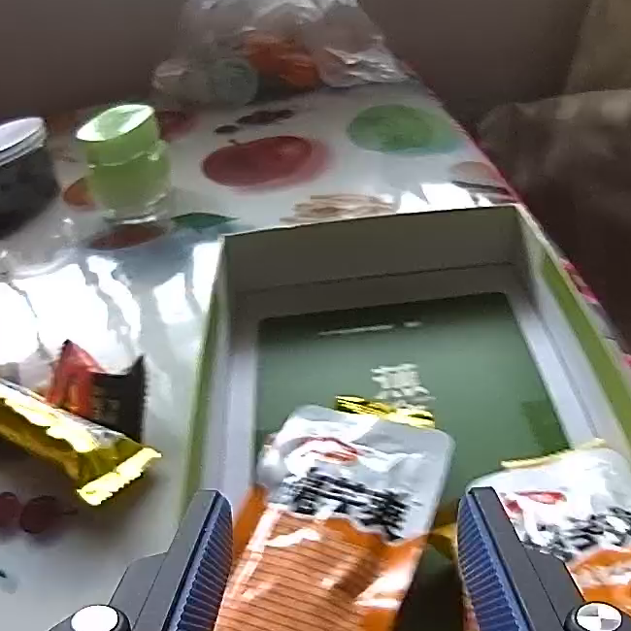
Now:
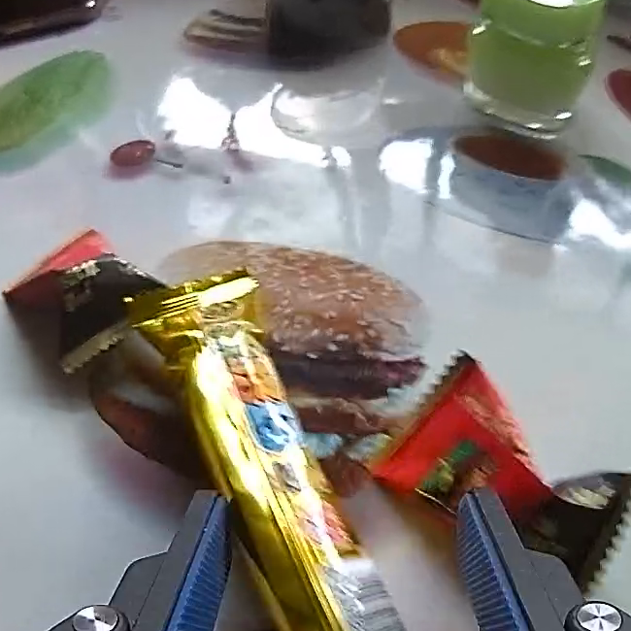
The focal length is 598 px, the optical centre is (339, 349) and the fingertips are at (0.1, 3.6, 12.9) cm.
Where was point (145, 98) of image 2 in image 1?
out of view
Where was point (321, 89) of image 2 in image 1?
[23, 243]
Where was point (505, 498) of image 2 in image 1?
[87, 389]
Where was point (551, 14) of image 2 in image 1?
[117, 144]
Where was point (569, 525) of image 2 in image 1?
[112, 388]
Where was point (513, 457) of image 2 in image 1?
[88, 370]
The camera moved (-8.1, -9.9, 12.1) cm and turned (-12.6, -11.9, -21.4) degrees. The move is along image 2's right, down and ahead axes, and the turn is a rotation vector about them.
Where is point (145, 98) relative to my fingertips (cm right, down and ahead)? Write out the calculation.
In image 1: out of view, so can't triangulate
Depth ~ 24.5 cm
Right of the camera ~ -8.8 cm
Down from the camera ~ -11.4 cm
From the fingertips = (right, down, depth) - fingertips = (-8.8, -11.4, 24.5) - (0.1, 3.6, 12.9) = (-8.9, -15.0, 11.6) cm
Would the fingertips close on that exact spot? no
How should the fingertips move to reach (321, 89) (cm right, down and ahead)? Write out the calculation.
In image 1: (23, 243)
Lens distortion: too large to triangulate
Depth ~ 24.7 cm
Right of the camera ~ -0.8 cm
Down from the camera ~ -11.5 cm
From the fingertips = (right, down, depth) - fingertips = (-0.8, -11.5, 24.7) - (0.1, 3.6, 12.9) = (-0.9, -15.1, 11.8) cm
Would the fingertips close on that exact spot? no
